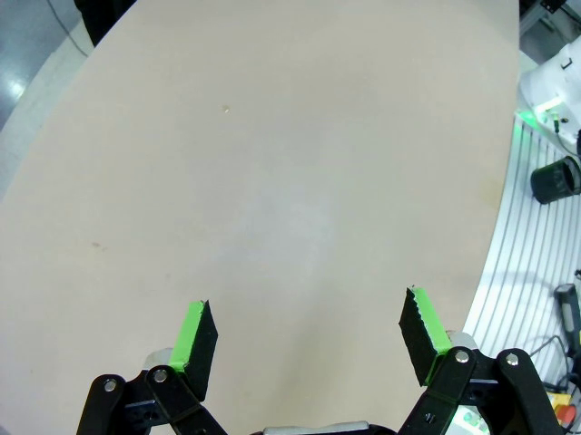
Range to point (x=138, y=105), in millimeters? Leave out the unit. 357
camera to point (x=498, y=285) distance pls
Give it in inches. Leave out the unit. 20.7
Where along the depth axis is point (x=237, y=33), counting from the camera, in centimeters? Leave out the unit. 39.0
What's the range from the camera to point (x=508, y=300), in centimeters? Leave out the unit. 52.4
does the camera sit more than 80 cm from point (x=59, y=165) no
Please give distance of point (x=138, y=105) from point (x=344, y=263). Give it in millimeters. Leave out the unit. 308
